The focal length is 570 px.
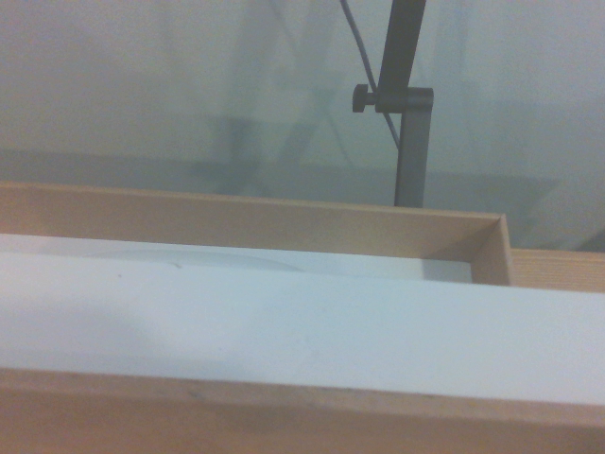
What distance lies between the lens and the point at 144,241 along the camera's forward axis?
365 millimetres

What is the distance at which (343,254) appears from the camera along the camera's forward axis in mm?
367

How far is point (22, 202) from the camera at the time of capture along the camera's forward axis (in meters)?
0.33

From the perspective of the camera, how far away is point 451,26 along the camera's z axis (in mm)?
614

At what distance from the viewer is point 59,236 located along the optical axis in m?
0.36

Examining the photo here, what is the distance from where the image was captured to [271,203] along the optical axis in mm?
318

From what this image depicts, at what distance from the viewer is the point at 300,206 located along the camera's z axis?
1.046 ft
